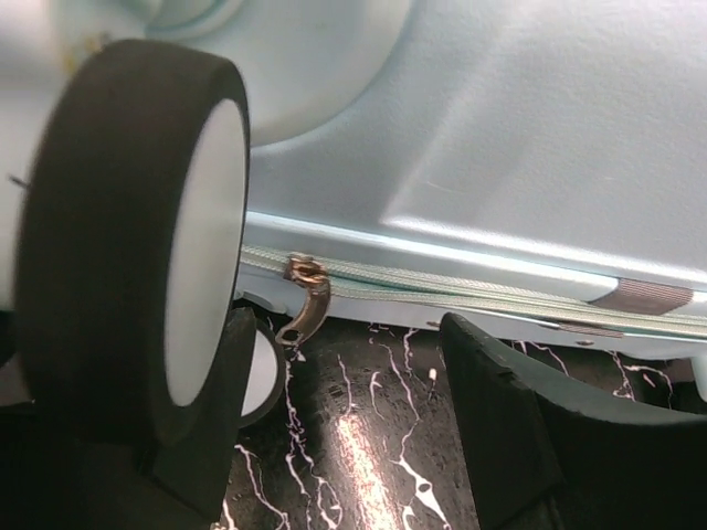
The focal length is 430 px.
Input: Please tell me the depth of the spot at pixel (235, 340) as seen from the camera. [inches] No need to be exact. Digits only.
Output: 5
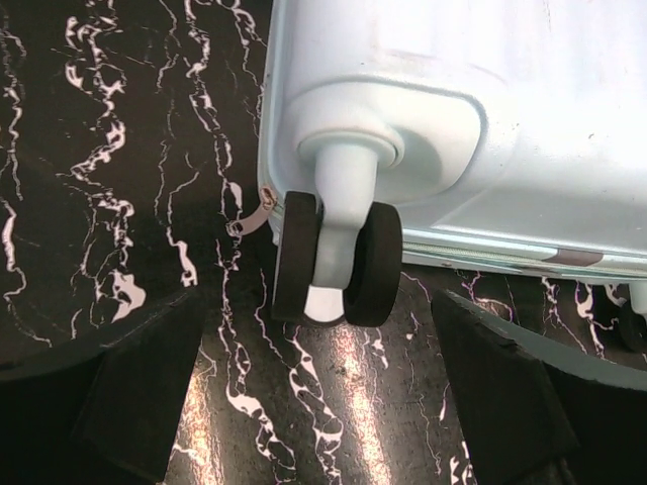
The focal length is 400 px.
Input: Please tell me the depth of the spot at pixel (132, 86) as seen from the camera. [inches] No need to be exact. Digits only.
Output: 15
